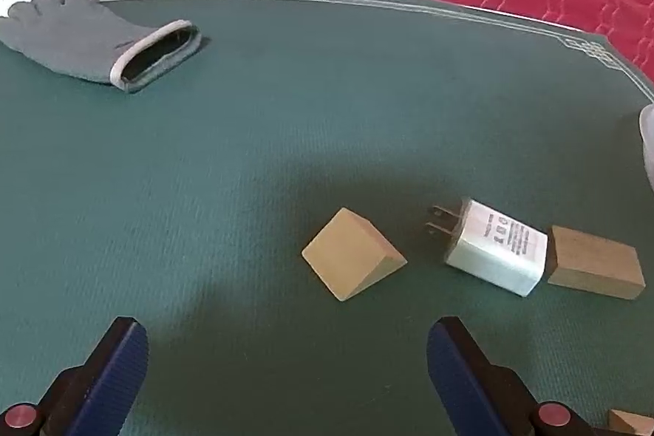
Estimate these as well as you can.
[request] vertically in the picture, does the white charger go down or up to reach the grey glove?
1. down 2. up
[reply] 2
[request] Must the grey glove go left or right to be in the horizontal centre of the picture?
1. left 2. right
[reply] 2
[request] Against the grey glove, is the small pale block at pixel 351,256 positioned right or left in this shot?
1. left 2. right
[reply] 2
